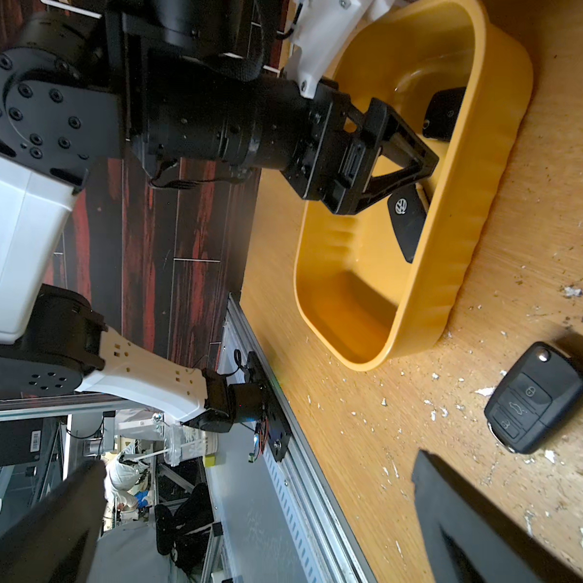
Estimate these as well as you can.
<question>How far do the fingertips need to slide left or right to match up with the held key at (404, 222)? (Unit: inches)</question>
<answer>Right by 4.9 inches.</answer>
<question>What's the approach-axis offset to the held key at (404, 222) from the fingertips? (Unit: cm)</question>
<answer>Roughly 20.6 centimeters.</answer>
